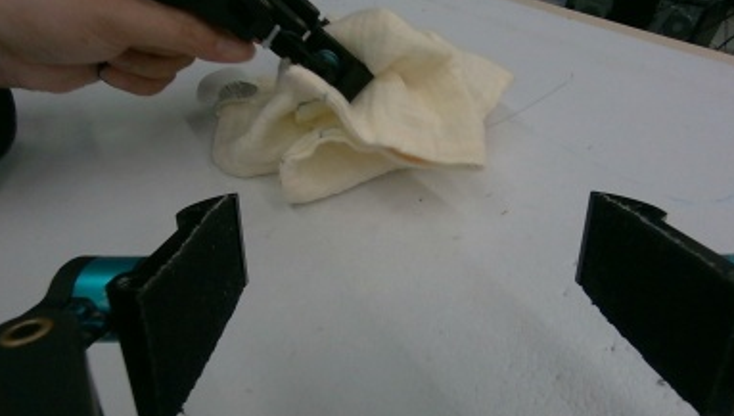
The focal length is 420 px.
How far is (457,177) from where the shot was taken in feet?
0.783

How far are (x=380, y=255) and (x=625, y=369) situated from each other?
107mm

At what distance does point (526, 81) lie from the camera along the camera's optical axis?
319 millimetres

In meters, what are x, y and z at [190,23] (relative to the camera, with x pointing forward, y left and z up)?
(0.192, 0.082, 0.086)

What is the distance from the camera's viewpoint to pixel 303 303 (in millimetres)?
181

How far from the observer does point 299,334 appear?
0.558 feet

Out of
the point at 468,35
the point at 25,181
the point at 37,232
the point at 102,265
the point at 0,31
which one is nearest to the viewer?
the point at 102,265

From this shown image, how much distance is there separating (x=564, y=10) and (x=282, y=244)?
0.404 meters

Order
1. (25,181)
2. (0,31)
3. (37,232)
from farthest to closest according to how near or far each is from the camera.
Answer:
(25,181)
(37,232)
(0,31)

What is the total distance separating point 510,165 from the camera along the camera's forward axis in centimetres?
24.5

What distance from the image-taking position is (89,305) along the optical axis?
0.069 m

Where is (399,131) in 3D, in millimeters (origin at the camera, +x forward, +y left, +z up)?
(203, -16, 37)

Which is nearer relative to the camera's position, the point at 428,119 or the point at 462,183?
the point at 428,119

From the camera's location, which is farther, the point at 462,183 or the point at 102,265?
the point at 462,183

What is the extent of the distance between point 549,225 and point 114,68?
0.791 ft

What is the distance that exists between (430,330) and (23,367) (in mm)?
139

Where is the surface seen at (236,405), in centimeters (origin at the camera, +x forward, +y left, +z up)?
(15.1, 4.7, -7.1)

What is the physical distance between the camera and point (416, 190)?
0.759 ft

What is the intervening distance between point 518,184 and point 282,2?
157 mm

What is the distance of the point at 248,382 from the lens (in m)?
0.157

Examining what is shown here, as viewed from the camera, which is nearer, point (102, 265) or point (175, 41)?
point (102, 265)

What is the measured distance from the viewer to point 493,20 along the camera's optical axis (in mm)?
414

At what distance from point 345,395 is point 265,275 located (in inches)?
2.65
